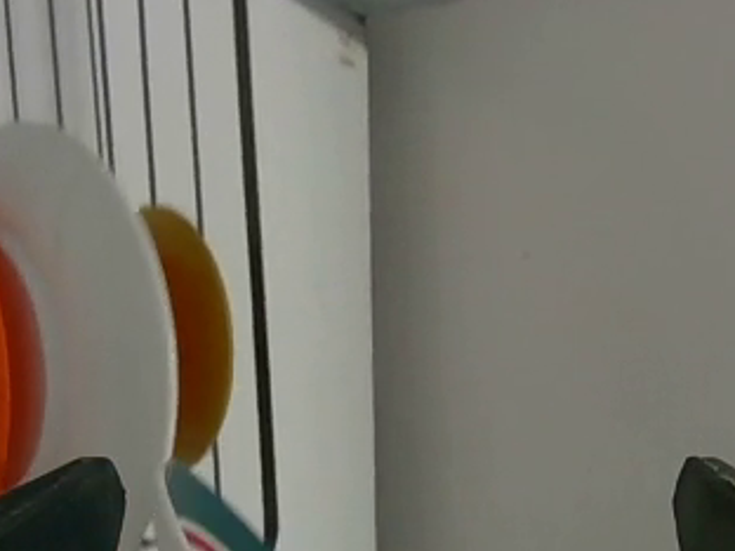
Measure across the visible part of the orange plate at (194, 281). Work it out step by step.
Real span ≈ 12.2 cm
Opposite edges: (179, 215), (210, 446)
Span in pixels = √((210 - 179)² + (446 - 215)²) = 233 px
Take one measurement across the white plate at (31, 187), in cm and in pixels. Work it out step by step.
Real span ≈ 17.4 cm
Opposite edges: (23, 126), (141, 540)
Span in pixels = √((141 - 23)² + (540 - 126)²) = 430 px
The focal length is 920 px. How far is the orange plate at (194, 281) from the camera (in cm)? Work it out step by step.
Depth = focal length · real span / span in pixels = 920 · 12.2 / 233 = 48.2 cm
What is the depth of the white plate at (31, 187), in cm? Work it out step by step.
Depth = focal length · real span / span in pixels = 920 · 17.4 / 430 = 37.2 cm
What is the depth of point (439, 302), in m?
0.981
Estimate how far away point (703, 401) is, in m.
0.870
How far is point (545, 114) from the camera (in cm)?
91.7
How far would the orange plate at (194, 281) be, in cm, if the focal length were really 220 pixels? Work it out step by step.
Depth = focal length · real span / span in pixels = 220 · 12.2 / 233 = 11.5 cm
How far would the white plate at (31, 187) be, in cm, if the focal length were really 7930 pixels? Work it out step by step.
Depth = focal length · real span / span in pixels = 7930 · 17.4 / 430 = 320.9 cm
